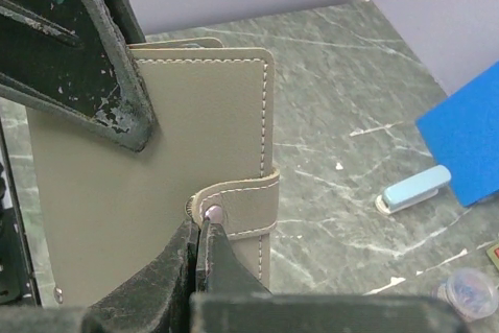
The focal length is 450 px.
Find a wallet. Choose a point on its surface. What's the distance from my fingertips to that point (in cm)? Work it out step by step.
Where the fingertips would meet: at (203, 232), depth ≈ 14.9 cm
Wallet: at (119, 195), depth ≈ 15.2 cm
Ahead = object depth − fingertip depth = 15.2 − 14.9 = 0.3 cm
Right of the fingertips ≈ -2.8 cm
Down from the fingertips ≈ -1.2 cm
Distance = √(ahead² + right² + down²) = √(0.3² + (-2.8)² + (-1.2)²) = 3.1 cm
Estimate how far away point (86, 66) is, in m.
0.138
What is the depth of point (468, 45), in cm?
72.8
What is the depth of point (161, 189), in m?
0.150
